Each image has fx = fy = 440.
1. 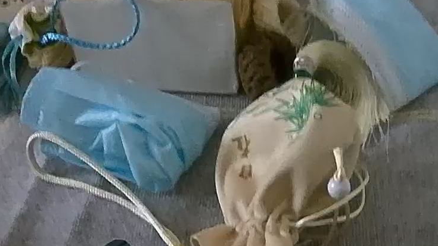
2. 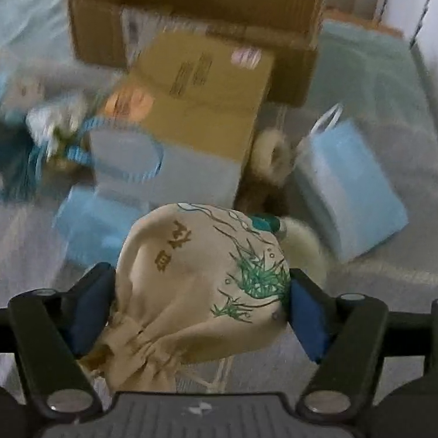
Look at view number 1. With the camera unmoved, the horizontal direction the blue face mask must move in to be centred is right.
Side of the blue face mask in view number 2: right.
